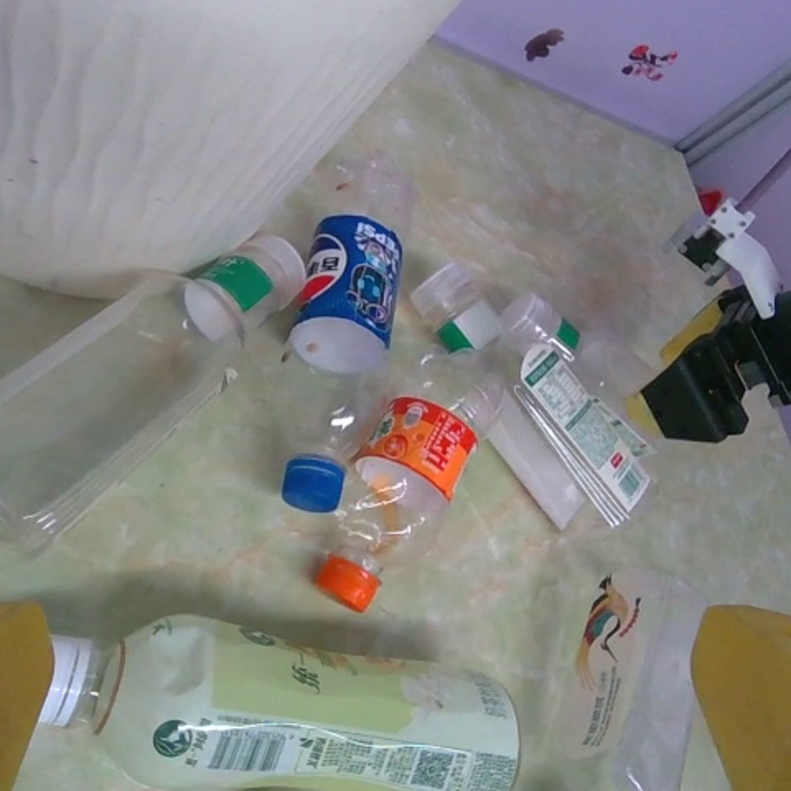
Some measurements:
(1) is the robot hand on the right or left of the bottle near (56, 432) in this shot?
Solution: right
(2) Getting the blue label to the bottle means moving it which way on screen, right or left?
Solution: left
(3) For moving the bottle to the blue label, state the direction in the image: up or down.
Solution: up
